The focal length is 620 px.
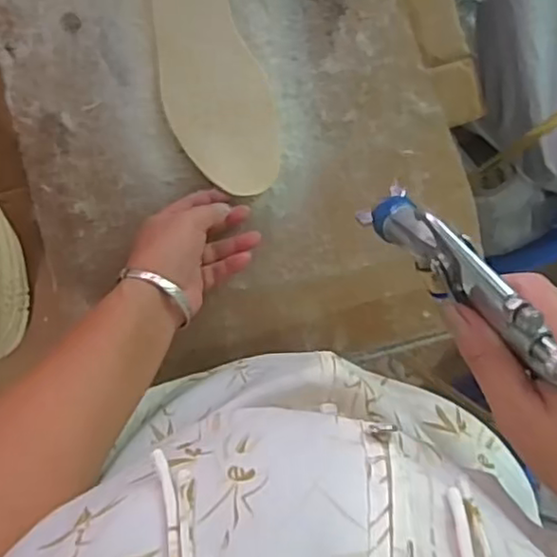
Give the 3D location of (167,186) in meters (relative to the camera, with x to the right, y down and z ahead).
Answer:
(-0.099, -0.083, 0.538)

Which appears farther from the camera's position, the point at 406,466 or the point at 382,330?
the point at 382,330

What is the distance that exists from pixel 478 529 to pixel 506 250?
1.980ft

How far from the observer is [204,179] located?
538mm

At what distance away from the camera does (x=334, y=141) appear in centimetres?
55.6

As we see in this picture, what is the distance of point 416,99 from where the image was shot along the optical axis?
1.827ft

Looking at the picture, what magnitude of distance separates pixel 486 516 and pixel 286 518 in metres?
0.083

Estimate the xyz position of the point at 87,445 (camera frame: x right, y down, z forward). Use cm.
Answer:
(-11.4, 9.5, 38.1)

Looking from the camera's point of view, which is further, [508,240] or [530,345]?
[508,240]

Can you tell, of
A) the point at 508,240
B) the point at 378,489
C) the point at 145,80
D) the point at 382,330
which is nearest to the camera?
the point at 378,489

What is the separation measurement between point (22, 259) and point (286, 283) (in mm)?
230

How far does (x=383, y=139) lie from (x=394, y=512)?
371 mm

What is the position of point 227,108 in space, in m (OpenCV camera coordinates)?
(-0.046, -0.151, 0.528)

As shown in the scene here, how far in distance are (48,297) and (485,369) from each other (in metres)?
0.377

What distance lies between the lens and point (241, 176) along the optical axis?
1.757 feet

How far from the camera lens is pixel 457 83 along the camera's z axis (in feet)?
1.875

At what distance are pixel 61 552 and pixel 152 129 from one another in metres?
0.364

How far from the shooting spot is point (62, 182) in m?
0.523

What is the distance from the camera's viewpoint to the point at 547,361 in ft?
0.936

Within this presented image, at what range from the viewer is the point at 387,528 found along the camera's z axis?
0.853ft

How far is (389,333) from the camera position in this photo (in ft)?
1.918

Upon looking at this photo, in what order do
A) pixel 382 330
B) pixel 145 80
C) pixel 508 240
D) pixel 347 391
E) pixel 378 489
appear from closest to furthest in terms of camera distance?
pixel 378 489 → pixel 347 391 → pixel 145 80 → pixel 382 330 → pixel 508 240

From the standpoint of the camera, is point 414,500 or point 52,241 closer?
point 414,500
